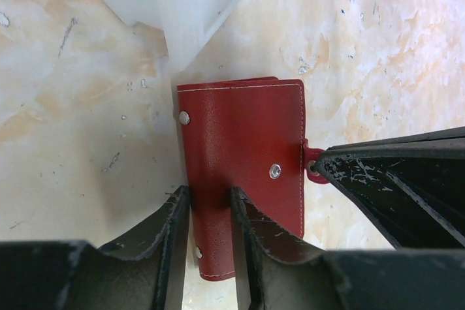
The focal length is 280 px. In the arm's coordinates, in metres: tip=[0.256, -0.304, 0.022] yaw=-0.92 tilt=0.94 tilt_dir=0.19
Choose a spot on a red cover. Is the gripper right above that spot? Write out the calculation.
Red cover: at (243, 130)
Going straight down, the gripper lands at: (209, 193)
Error right in the picture ≈ 0.015 m
Error up in the picture ≈ 0.033 m
Picture right, in the arm's axes = (cos(yaw), sin(yaw)) = (cos(-0.92), sin(-0.92)) = (0.606, -0.796)
Picture up, in the arm's axes = (-sin(yaw), cos(yaw)) = (0.796, 0.606)
Move = error right · picture right + error up · picture up = 0.015 · (0.606, -0.796) + 0.033 · (0.796, 0.606) = (0.035, 0.008) m
Goal = tip + move = (0.256, -0.304) + (0.035, 0.008) = (0.291, -0.296) m
Distance to move = √(0.035² + 0.008²) = 0.036 m
Lined up (within 0.02 m)? 0.036 ≥ 0.02, so no
